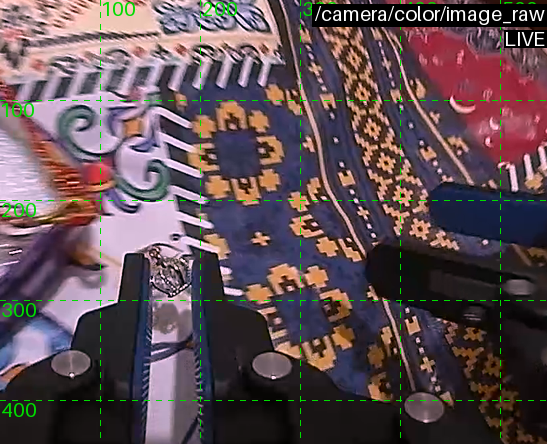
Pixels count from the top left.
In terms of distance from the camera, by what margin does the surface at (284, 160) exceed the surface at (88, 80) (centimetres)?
3.7 cm
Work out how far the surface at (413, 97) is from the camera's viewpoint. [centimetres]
25.2 cm
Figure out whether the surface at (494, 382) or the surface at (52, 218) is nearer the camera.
the surface at (52, 218)
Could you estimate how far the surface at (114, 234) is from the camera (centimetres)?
16.4 cm
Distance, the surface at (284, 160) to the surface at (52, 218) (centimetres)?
11.0 cm
